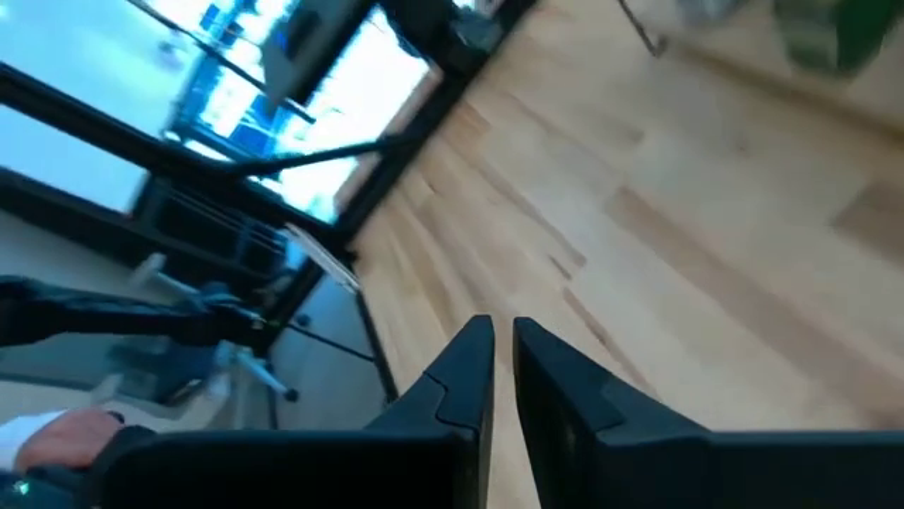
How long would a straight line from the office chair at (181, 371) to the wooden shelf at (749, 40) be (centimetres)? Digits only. 237.6
